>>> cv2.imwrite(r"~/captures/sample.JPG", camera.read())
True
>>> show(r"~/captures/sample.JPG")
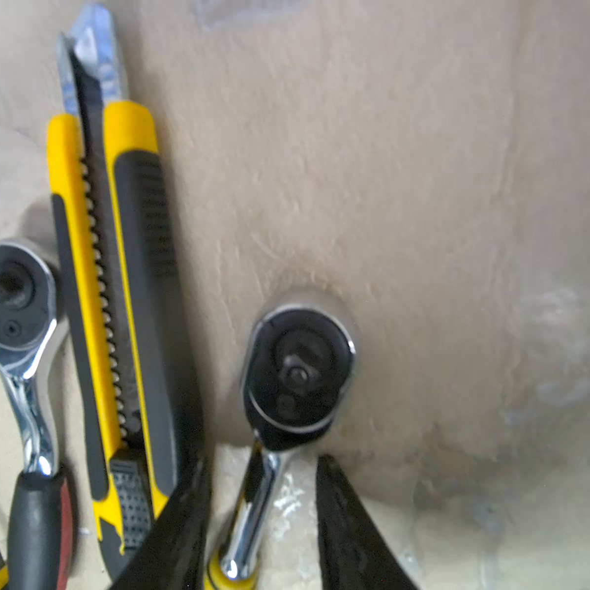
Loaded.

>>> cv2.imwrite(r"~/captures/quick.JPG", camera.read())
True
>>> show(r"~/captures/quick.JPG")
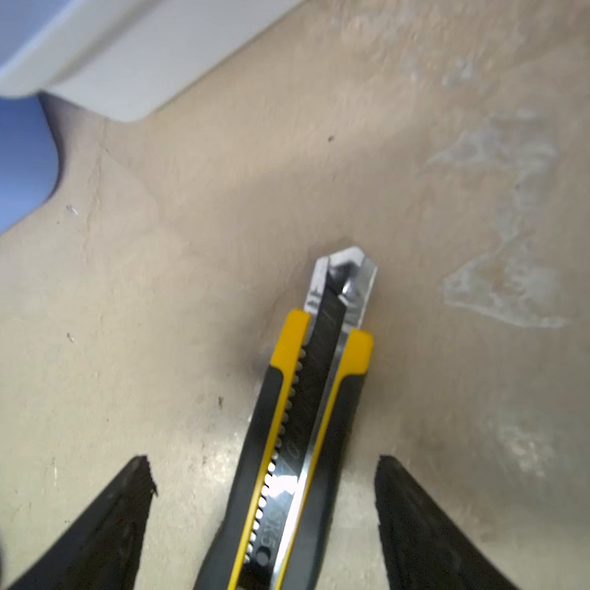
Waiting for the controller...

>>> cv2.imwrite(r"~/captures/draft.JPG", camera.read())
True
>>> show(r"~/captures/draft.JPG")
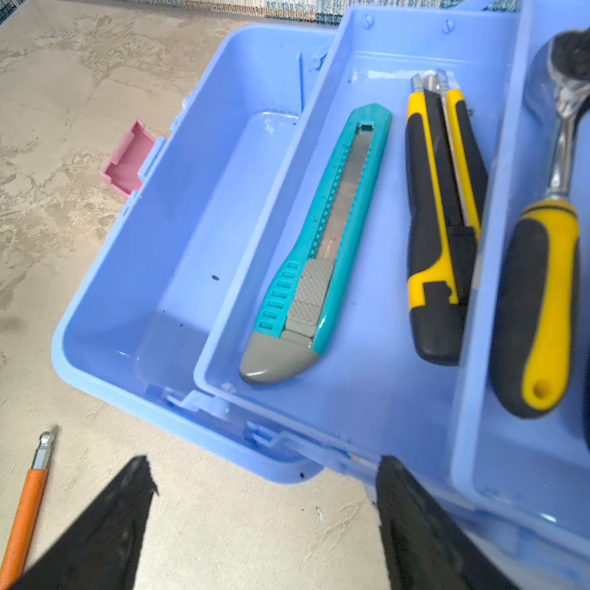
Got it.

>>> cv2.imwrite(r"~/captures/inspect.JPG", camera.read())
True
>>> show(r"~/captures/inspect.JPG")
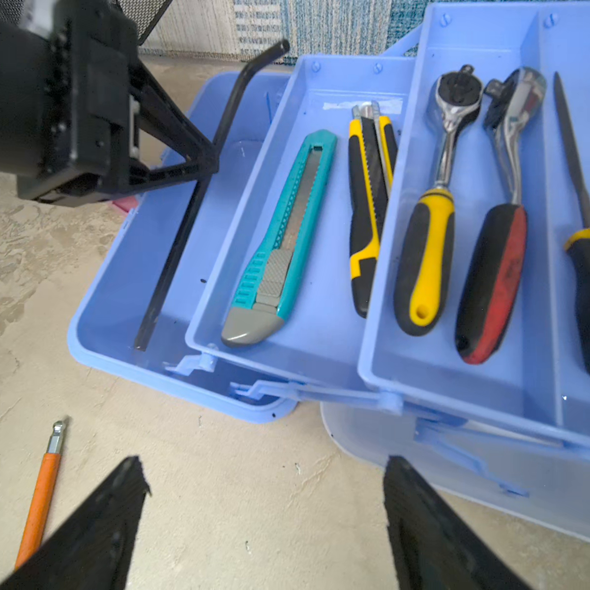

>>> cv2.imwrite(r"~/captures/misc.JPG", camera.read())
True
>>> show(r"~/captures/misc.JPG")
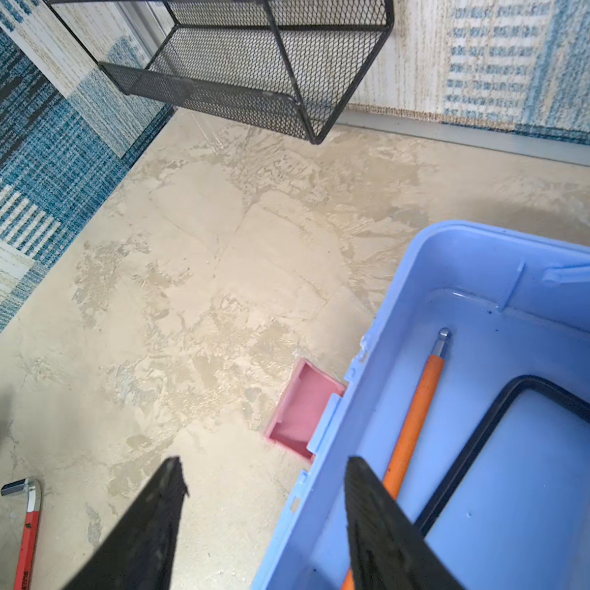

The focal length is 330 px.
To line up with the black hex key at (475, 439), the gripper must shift right.
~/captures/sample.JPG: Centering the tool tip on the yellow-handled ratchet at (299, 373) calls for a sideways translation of 9 millimetres right.
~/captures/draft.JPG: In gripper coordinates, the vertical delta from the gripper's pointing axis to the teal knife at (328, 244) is 34 millimetres up.
